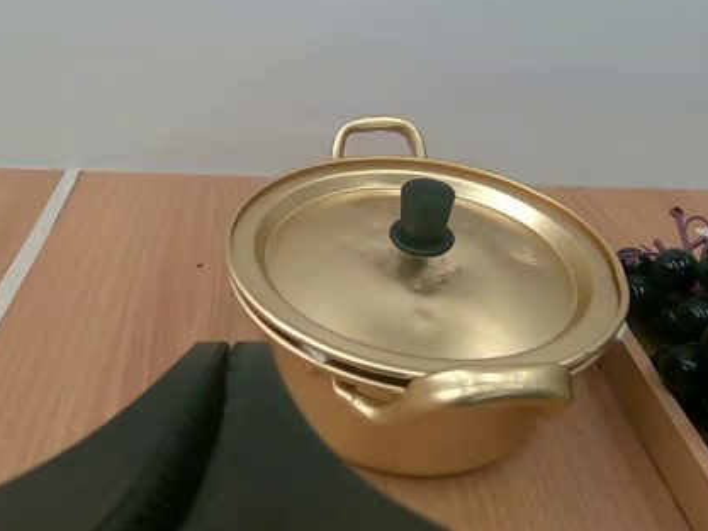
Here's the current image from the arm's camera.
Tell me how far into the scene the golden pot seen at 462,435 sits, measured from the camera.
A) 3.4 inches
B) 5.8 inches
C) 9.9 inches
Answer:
C
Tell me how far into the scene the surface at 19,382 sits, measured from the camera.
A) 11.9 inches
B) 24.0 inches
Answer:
A
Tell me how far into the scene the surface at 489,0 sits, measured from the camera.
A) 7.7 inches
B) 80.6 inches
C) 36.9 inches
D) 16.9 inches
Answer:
D
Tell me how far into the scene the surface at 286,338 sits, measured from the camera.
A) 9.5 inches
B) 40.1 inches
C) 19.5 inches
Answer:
A
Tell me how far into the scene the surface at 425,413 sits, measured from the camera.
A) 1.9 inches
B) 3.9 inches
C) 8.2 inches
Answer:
C
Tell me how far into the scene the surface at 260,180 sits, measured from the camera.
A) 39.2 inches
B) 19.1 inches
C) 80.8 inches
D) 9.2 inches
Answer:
B
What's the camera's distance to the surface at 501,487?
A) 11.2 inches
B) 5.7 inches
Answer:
A
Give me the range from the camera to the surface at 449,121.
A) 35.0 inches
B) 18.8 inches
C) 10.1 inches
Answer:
B
